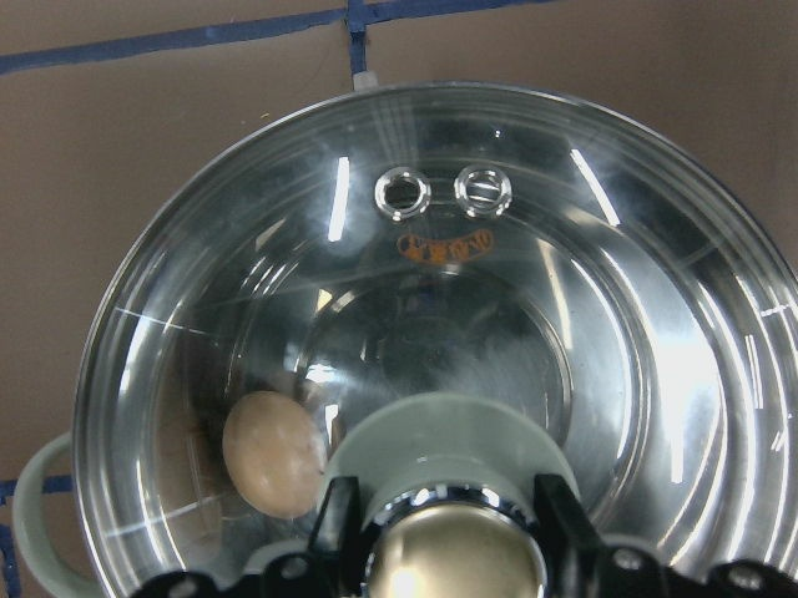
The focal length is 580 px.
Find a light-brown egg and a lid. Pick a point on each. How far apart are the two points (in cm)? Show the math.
Light-brown egg: at (272, 445), depth ≈ 23.9 cm
Lid: at (605, 308), depth ≈ 23.0 cm
Gap across the image ≈ 14.7 cm
Depth gap = 23.9 - 23.0 = 0.9 cm
Total distance = sqrt(gap across the image^2 + depth gap^2) = sqrt(14.7^2 + 0.9^2) = 14.7 cm
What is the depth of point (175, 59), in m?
0.307
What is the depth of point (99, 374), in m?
0.189
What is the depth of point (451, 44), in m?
0.302
